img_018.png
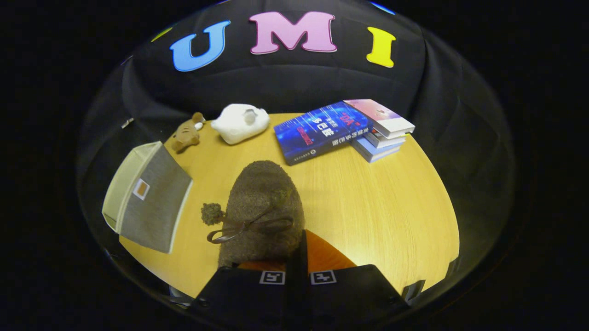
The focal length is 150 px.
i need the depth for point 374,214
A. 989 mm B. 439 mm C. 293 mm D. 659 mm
C
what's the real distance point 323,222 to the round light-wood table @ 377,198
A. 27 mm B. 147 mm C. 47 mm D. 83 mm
B
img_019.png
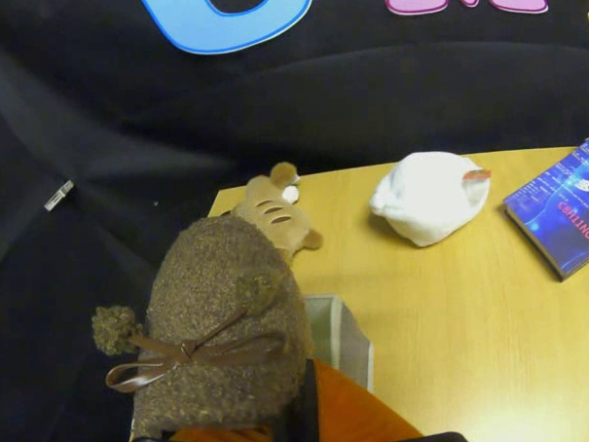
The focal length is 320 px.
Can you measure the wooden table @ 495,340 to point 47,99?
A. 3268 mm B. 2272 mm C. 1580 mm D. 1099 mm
D
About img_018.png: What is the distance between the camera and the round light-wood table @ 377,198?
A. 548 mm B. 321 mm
B
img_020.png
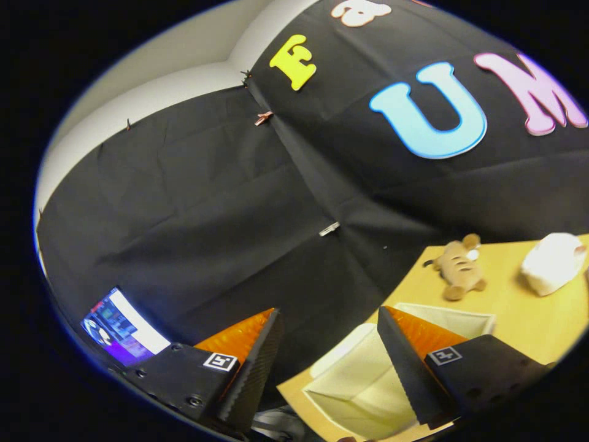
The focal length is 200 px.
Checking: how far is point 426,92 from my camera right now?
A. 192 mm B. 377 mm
B
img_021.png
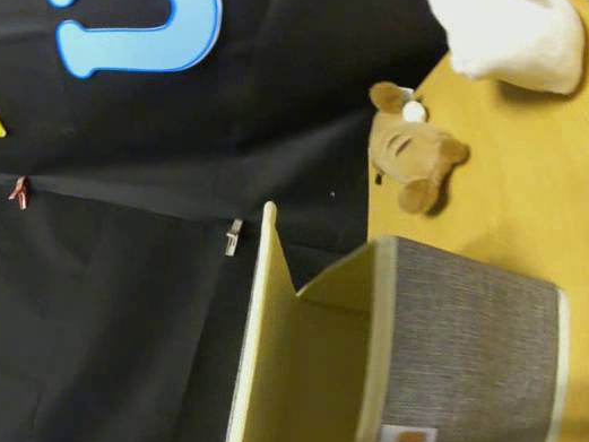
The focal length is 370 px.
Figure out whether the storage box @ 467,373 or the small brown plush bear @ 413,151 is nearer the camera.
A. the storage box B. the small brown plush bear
A
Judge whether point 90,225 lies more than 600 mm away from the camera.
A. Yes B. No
A
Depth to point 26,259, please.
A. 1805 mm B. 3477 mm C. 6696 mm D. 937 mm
D
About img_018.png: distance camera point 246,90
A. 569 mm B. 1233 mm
A
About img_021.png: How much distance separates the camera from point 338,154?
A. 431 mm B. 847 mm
B
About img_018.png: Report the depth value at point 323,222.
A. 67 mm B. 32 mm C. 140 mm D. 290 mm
D
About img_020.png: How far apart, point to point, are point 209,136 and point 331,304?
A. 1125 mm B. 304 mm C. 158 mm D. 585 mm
A
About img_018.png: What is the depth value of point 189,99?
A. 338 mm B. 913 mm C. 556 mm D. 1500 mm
C
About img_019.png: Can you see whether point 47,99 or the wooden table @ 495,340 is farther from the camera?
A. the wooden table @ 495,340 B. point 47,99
B
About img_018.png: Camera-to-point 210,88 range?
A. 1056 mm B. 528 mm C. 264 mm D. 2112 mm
B
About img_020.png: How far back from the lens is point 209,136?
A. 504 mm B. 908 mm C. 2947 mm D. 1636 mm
B
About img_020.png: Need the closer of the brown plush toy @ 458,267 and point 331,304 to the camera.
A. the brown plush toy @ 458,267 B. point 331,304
A
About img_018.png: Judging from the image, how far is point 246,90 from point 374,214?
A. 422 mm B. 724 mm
B
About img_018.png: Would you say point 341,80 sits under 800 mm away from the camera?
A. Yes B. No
A
